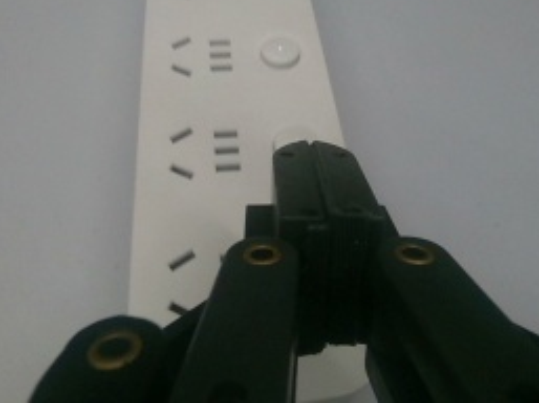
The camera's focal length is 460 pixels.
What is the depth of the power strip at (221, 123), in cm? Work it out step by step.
True size ≈ 6.6 cm
Opposite edges: (141, 119), (340, 131)
Apparent size = √((340 - 141)² + (131 - 119)²) = 199 px
Depth = focal length · true size / apparent size = 460 · 6.6 / 199 = 15.3 cm
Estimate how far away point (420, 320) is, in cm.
5.4
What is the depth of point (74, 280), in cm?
14.9
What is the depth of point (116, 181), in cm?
17.0
